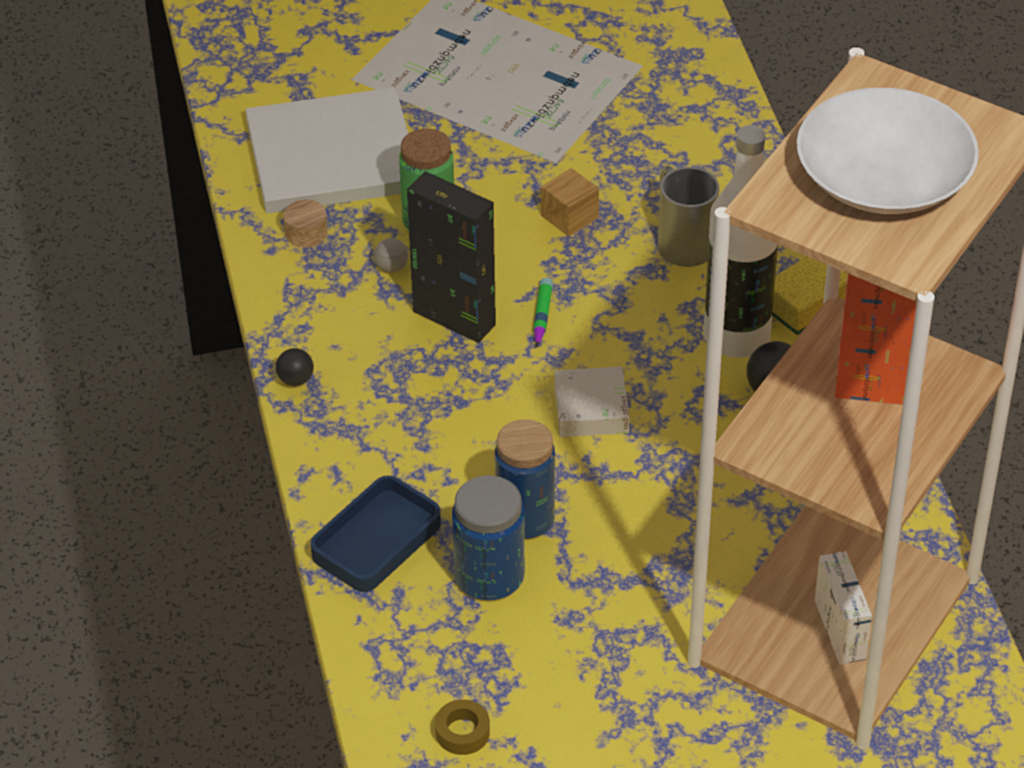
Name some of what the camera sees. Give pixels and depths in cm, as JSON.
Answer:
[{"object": "box", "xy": [328, 148], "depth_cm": 333.8}]

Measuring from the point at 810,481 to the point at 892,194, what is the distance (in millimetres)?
322

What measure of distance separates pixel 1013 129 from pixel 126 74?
2.689 metres

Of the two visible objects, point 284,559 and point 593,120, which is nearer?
point 593,120

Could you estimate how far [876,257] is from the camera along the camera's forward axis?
2.332 metres

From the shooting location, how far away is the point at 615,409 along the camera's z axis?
3035 mm

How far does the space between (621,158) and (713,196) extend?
0.718ft

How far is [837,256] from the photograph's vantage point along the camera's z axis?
7.657ft

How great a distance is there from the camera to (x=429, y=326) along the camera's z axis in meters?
3.161

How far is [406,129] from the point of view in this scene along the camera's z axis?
11.024ft

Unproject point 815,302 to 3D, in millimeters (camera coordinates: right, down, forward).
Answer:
(342, -92, 3129)

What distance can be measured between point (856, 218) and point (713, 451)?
0.320 m

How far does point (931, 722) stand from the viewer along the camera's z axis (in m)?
2.776

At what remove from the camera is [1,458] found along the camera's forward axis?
425.2 cm

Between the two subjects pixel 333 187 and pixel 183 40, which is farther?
pixel 183 40

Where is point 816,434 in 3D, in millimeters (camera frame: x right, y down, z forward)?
(287, 48, 2613)

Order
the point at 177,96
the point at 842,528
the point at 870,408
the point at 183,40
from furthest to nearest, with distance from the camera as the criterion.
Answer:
the point at 177,96, the point at 183,40, the point at 842,528, the point at 870,408

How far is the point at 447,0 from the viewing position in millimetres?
3561
